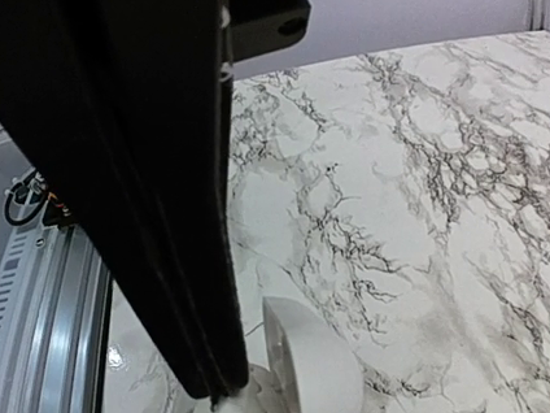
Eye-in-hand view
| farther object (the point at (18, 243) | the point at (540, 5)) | point at (540, 5) |
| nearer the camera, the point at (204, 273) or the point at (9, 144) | point at (204, 273) |
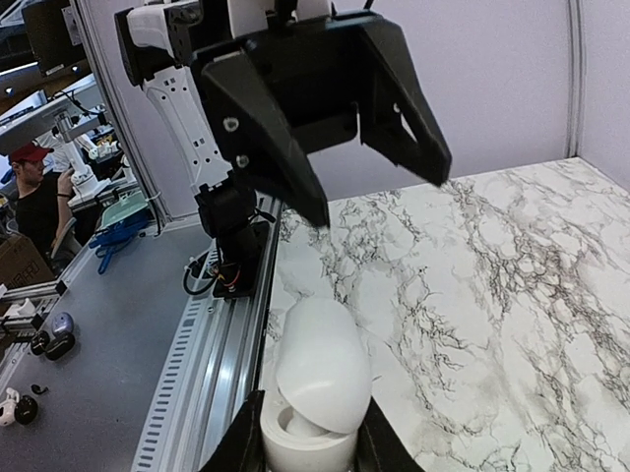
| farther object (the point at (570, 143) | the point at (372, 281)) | point at (570, 143) |
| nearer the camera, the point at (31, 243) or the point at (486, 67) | point at (486, 67) |
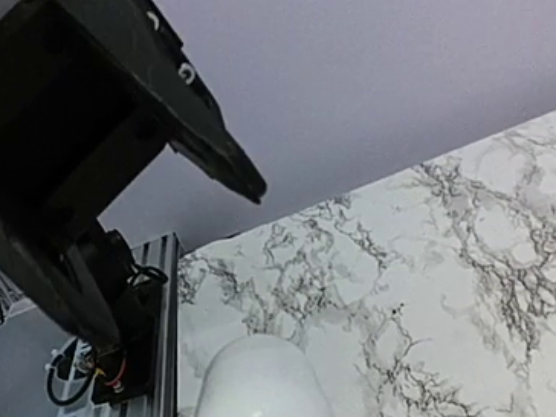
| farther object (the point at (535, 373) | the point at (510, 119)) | point at (510, 119) |
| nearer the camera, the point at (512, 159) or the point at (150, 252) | point at (512, 159) |
